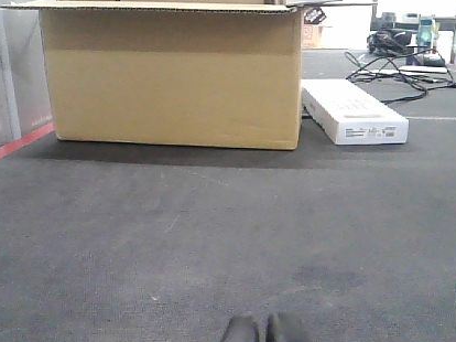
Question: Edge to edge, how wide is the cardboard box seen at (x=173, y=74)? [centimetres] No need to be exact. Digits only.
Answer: 25

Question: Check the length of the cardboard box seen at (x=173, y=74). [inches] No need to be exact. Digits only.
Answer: 18

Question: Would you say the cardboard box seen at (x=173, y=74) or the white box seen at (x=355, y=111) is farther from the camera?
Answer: white box

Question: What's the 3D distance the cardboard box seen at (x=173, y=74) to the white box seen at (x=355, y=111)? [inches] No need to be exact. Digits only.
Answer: 15

